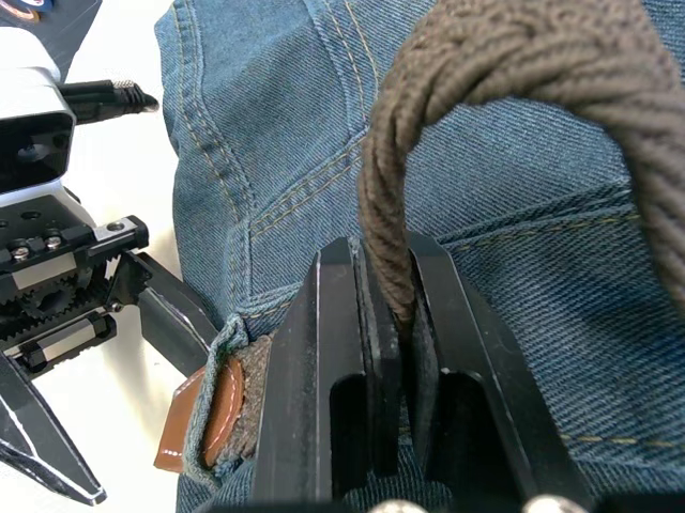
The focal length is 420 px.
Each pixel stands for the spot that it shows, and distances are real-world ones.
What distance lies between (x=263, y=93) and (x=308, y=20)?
0.101 ft

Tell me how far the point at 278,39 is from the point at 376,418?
14.6 cm

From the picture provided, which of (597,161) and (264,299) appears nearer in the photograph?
(597,161)

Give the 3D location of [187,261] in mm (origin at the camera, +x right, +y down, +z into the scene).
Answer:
(-65, 5, 174)

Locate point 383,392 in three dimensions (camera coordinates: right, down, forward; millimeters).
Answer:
(6, 21, 60)

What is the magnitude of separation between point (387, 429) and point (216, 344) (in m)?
0.070

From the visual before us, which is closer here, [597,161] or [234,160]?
[597,161]

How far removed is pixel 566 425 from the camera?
0.079m

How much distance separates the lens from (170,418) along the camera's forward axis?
12.0cm

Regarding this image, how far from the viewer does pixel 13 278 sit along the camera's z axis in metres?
0.137

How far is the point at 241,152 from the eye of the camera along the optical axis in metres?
0.163

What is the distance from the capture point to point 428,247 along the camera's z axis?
80 mm

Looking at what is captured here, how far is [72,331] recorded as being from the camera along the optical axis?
0.534 feet

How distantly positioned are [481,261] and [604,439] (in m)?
0.042

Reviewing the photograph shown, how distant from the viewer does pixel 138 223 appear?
0.165 meters

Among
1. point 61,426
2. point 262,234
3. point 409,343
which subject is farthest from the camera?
point 262,234

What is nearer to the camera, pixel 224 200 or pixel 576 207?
pixel 576 207

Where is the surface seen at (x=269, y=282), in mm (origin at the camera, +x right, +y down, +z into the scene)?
(-23, 11, 134)

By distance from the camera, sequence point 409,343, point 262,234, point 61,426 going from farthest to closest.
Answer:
point 262,234, point 61,426, point 409,343

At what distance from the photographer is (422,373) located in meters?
0.063

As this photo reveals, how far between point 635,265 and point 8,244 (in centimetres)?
18.0

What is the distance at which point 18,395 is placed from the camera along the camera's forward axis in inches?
4.15
